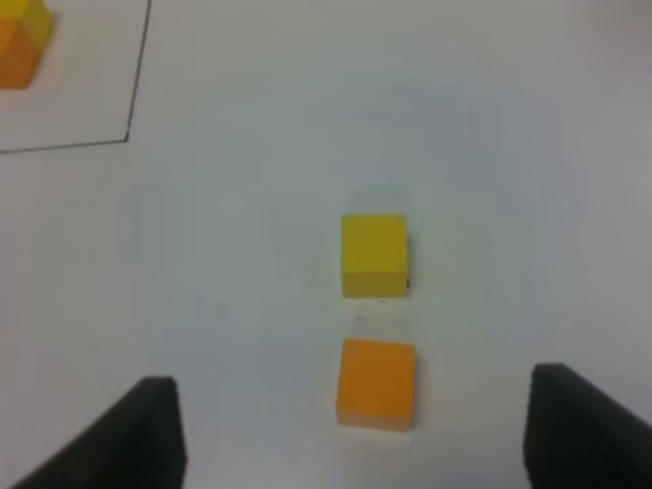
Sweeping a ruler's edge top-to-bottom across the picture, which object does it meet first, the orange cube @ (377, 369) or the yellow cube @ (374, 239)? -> The yellow cube
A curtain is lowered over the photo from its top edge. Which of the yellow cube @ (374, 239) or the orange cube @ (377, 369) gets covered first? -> The yellow cube
